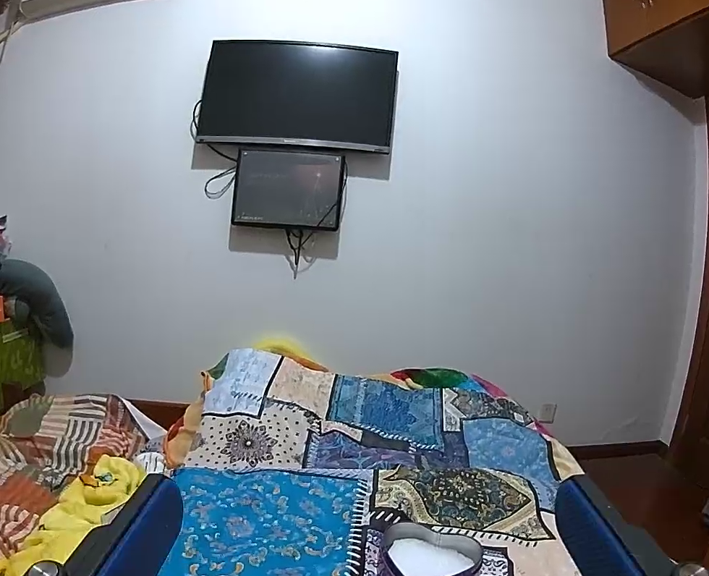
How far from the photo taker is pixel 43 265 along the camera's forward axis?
1538mm

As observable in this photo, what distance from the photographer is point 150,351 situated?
1623 mm

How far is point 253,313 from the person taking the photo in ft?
5.458

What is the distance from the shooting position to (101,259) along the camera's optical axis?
1.571 meters

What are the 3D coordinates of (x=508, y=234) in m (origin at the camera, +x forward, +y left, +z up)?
(1.742, -0.624, 0.230)

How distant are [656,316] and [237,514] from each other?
7.175ft

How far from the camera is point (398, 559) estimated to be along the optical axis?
355 millimetres

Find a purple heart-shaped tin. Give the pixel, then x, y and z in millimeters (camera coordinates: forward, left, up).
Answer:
(429,566), at (343, -68, -252)

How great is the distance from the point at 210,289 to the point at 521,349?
1.297m

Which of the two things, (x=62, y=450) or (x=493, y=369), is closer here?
(x=62, y=450)

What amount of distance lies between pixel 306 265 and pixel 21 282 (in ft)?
3.603

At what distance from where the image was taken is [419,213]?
1698 millimetres

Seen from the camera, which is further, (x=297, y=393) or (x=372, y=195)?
(x=372, y=195)

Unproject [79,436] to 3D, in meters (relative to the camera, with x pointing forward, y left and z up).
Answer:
(0.912, 0.696, -0.344)

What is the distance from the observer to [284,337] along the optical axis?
1.684 metres

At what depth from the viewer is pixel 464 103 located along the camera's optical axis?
1.678 metres

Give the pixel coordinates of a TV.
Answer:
[295, 92]

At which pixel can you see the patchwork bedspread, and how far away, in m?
(252, 530), 0.400 m

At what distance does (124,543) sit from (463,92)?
188.3 cm

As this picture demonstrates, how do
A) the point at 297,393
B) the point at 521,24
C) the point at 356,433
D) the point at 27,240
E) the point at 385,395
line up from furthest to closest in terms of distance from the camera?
the point at 521,24 > the point at 27,240 > the point at 385,395 > the point at 297,393 > the point at 356,433
